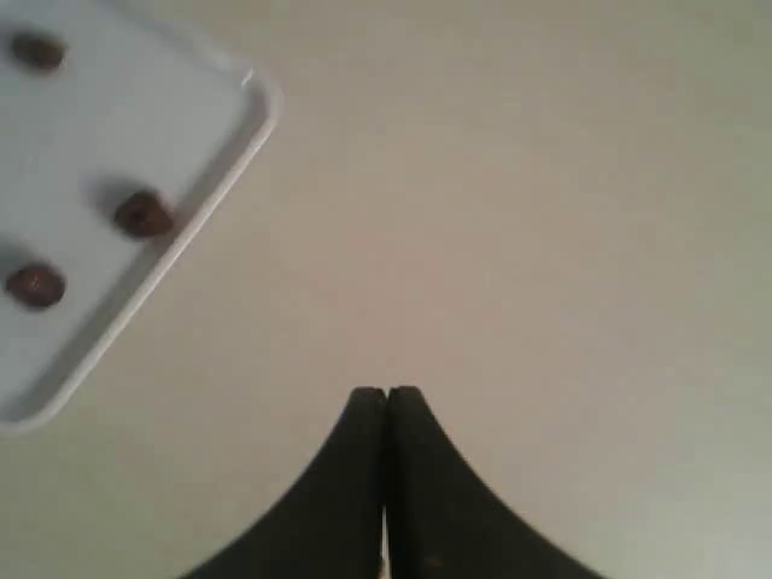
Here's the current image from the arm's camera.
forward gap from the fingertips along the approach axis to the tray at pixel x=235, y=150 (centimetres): 25.4
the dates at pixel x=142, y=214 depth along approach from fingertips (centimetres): 21.4
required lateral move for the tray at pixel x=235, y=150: left
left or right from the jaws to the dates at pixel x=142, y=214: left
